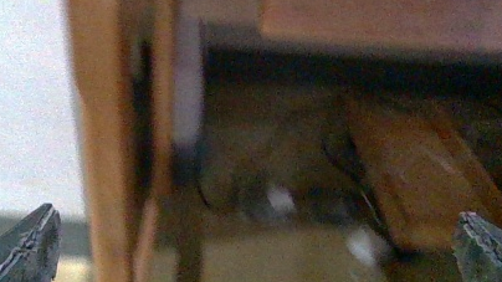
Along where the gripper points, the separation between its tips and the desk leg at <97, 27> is 26.9 centimeters.
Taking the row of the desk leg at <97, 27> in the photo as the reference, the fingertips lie below it.
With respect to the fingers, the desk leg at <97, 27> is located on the left.
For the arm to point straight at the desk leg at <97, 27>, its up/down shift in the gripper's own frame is 5.1 centimeters down.
